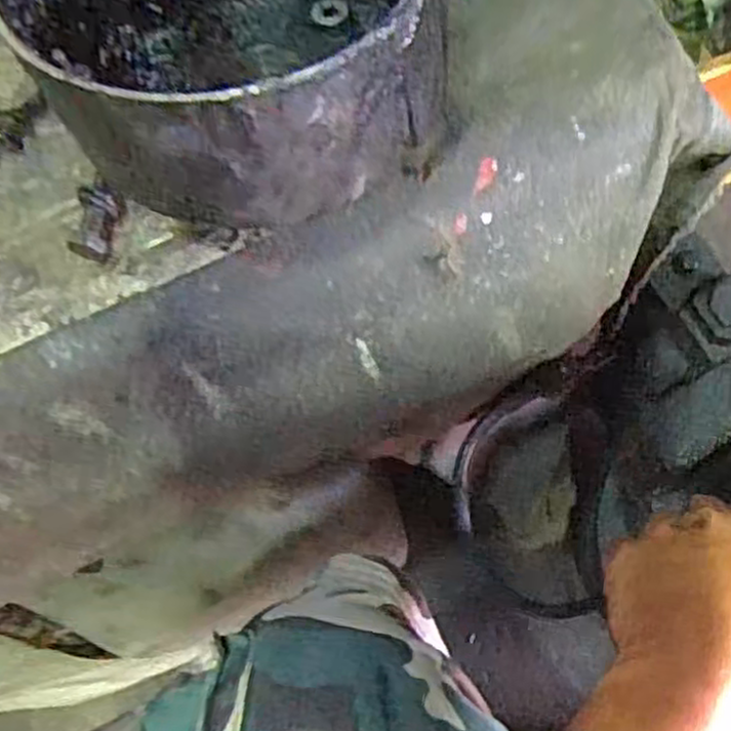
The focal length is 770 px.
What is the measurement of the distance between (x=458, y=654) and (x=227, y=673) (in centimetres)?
42.8

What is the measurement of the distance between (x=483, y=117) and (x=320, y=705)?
0.733 ft

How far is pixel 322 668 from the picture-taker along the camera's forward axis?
0.310m

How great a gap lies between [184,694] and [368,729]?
0.081 metres

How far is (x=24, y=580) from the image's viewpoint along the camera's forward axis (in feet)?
1.100

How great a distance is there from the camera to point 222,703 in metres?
0.312

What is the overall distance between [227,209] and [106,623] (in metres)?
0.343

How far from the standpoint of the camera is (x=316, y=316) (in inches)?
10.86

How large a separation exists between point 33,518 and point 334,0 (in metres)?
0.205

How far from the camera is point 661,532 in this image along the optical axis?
0.327 meters

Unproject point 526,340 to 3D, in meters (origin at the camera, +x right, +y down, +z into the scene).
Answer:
(0.066, -0.008, 0.303)

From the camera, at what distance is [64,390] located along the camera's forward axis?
272 millimetres

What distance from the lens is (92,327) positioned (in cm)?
26.8

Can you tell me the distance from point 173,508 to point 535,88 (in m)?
0.208

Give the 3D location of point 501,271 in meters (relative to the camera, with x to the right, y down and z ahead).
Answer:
(0.052, -0.032, 0.283)

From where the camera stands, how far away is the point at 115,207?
278 millimetres

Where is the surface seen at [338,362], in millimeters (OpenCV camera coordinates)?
(-6, 2, 292)

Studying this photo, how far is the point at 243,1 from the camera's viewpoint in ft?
0.949
